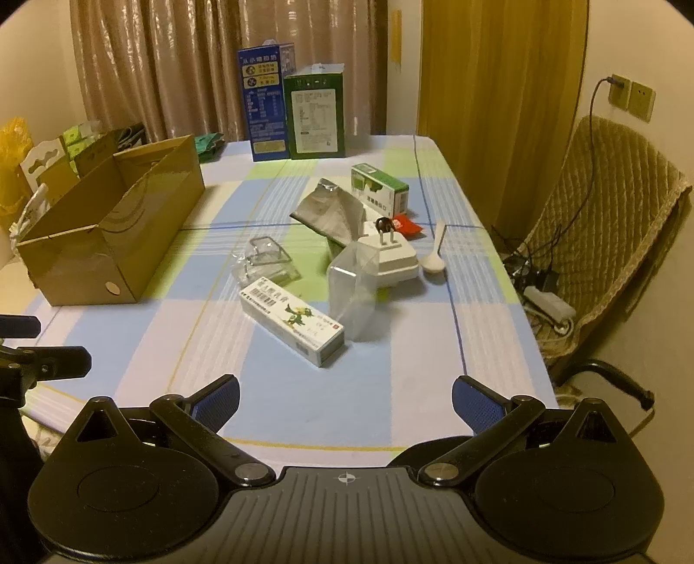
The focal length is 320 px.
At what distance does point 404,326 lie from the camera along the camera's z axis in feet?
1.15

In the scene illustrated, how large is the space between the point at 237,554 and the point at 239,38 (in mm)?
1841

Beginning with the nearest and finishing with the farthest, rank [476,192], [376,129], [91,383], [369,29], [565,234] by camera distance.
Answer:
[91,383] < [565,234] < [476,192] < [369,29] < [376,129]

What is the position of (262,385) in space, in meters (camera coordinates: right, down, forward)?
(-0.082, 0.083, 0.305)

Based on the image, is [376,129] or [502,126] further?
[376,129]

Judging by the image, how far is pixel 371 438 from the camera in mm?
265

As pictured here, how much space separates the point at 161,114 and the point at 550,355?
2093mm

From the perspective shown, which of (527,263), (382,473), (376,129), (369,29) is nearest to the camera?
(382,473)

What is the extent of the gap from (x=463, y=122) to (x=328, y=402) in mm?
832

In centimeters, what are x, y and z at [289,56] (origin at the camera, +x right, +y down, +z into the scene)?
(-13.1, -56.5, 58.9)

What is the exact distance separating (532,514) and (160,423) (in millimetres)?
89

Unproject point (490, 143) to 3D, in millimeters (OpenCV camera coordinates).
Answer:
(423, -459, 803)

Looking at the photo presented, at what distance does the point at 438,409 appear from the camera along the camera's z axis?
28.0cm

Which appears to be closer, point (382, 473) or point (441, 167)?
point (382, 473)

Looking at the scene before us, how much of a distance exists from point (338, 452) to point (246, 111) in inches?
27.35

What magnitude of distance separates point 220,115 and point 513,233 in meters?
1.52

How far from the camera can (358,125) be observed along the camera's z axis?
1500mm

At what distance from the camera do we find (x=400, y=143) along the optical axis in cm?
76.4

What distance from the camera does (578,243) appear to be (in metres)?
0.69

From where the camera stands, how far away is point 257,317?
358 millimetres

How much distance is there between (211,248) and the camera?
471mm

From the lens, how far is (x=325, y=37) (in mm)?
1191

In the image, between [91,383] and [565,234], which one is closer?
[91,383]
